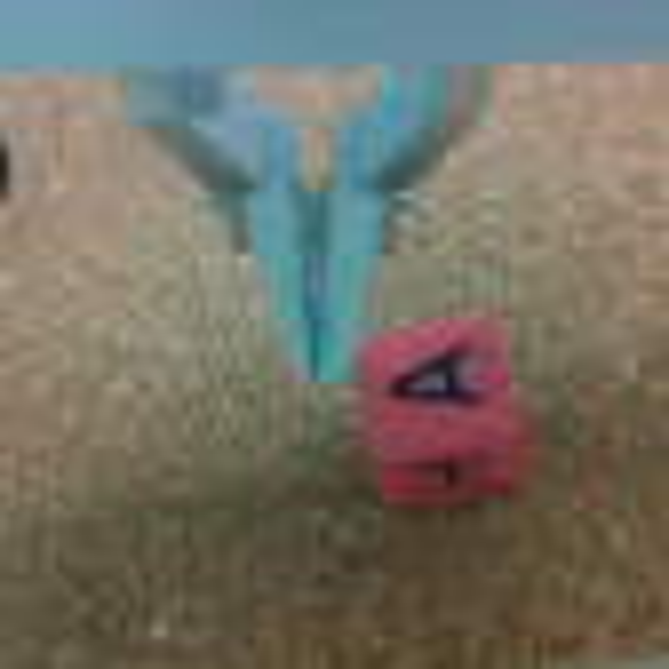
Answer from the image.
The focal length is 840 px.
Okay, the surface at (593, 386) versus the pink block near (434, 418): which one's closer to the camera?
1. the pink block near (434, 418)
2. the surface at (593, 386)
1. the pink block near (434, 418)
Okay, the surface at (434, 457) versus the surface at (529, 338): which one's closer to the camera?
1. the surface at (434, 457)
2. the surface at (529, 338)
1. the surface at (434, 457)
Okay, the surface at (418, 593) versus the surface at (513, 211): which one's closer to the camera?
1. the surface at (513, 211)
2. the surface at (418, 593)
2. the surface at (418, 593)
If I'm looking through this camera, how far away is the surface at (609, 457)?
1. 214 mm
2. 410 mm
3. 786 mm
1. 214 mm
What's the z-distance of the surface at (497, 633) from the camera?
1. 67 mm
2. 198 mm
3. 115 mm
2. 198 mm
